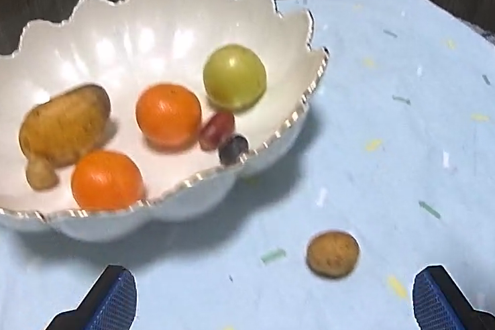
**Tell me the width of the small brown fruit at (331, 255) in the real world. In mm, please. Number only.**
28

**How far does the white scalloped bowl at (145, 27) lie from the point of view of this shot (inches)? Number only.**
14.5

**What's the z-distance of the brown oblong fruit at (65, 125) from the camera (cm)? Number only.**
26.1

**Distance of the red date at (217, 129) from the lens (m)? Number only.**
0.282

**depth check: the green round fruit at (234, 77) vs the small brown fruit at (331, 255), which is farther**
green round fruit

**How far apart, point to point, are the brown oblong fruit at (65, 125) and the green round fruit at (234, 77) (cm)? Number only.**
12.6

